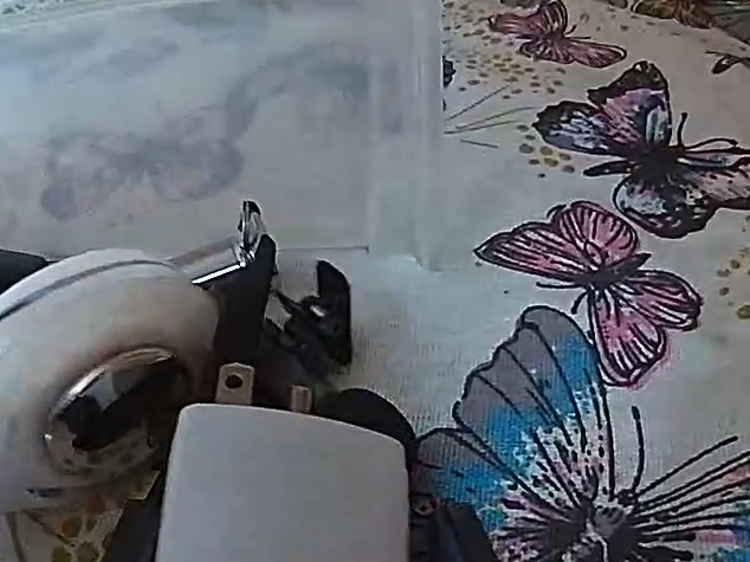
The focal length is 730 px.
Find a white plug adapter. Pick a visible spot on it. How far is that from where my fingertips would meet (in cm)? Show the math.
Where the fingertips would meet: pixel (301, 549), depth ≈ 12.9 cm
White plug adapter: pixel (284, 531), depth ≈ 9.4 cm
Forward = object depth - fingertip depth = 9.4 - 12.9 = -3.5 cm
Right of the fingertips ≈ -0.3 cm
Down from the fingertips ≈ -1.2 cm
Straight-line distance = √(forward² + right² + down²) = √((-3.5)² + (-0.3)² + (-1.2)²) = 3.7 cm
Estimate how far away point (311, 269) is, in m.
0.173
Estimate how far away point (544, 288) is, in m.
0.160
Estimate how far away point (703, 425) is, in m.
0.126
